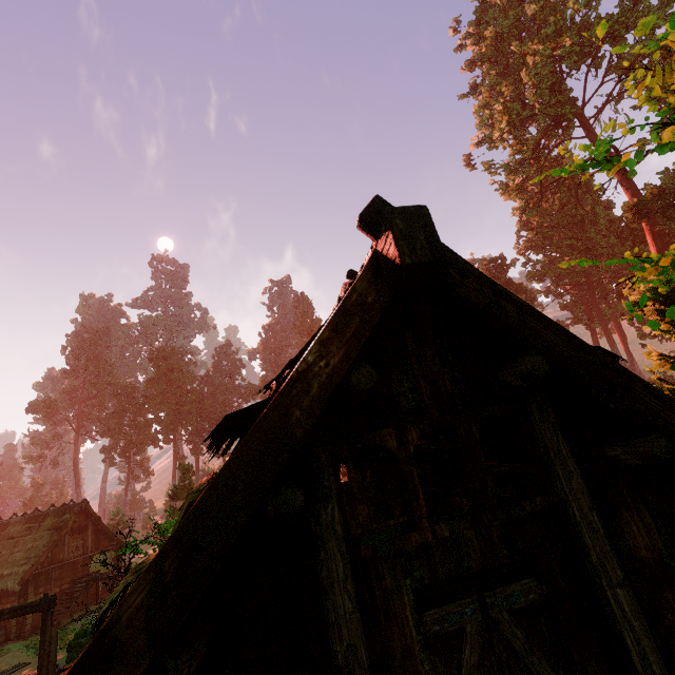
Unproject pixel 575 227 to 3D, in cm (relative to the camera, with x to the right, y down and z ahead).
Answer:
(2834, -1313, 4022)

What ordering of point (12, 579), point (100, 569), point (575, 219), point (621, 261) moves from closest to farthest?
point (621, 261) → point (12, 579) → point (100, 569) → point (575, 219)

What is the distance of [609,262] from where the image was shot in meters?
4.02

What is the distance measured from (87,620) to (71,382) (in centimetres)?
6591

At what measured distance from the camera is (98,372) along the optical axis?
2207 inches

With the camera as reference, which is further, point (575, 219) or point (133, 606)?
point (575, 219)

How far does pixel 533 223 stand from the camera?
47812 mm

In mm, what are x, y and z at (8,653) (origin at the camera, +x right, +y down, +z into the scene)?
(-19545, 18792, 20078)

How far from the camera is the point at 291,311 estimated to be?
245 ft

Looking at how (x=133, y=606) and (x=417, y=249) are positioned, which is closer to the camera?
(x=133, y=606)

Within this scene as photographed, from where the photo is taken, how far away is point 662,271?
3.82 metres

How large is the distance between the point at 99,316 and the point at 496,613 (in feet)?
298

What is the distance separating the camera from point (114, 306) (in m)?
78.2

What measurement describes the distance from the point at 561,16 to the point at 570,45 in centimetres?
503

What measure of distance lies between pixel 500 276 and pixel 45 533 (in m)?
53.2

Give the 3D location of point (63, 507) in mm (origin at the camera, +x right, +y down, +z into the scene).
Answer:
(-23162, 14415, 28562)

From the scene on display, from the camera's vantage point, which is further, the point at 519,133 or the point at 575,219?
the point at 575,219

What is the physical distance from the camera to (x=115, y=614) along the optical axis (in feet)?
5.97

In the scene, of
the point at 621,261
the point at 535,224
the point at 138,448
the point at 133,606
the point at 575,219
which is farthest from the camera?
the point at 138,448

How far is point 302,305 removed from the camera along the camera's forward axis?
6456 centimetres

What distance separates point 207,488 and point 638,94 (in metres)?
5.62

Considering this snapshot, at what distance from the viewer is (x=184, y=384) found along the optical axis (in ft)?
194

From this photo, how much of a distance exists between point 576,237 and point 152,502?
273 ft
